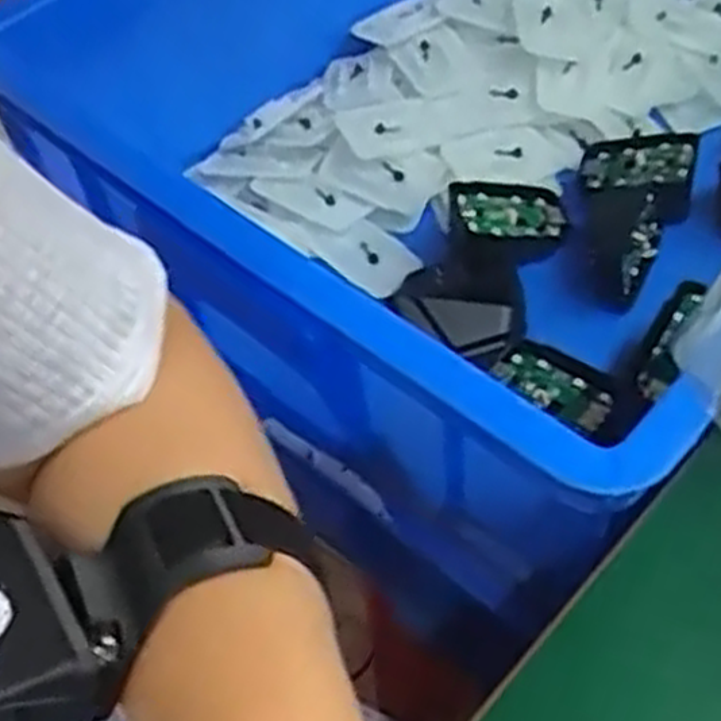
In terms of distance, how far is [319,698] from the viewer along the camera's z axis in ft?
0.800

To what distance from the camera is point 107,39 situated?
1742mm

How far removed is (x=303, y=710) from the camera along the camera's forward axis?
0.781ft

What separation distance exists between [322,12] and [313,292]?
1.128 meters

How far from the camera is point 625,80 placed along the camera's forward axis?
1.997ft

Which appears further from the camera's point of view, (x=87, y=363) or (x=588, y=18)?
(x=588, y=18)

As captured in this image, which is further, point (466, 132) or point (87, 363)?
point (466, 132)

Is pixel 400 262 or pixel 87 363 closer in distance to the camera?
pixel 87 363

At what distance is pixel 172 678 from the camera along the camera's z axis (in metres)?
0.260

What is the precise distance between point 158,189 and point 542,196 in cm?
23.3

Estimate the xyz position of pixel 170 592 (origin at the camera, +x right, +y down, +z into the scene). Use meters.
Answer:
(-0.048, 0.060, 0.267)

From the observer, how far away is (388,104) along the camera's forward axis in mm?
616

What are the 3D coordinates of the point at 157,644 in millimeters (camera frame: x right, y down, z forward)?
(-51, 73, 265)

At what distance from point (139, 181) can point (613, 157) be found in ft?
0.926

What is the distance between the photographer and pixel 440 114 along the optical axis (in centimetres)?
61.1

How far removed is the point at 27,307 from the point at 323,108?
0.370 meters

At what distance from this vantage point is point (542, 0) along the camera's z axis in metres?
0.636

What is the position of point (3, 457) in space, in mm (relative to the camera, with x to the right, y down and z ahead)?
(-101, 28, 304)

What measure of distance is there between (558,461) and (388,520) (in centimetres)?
16.0

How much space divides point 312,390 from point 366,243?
0.570 feet

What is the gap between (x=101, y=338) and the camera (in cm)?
30.2
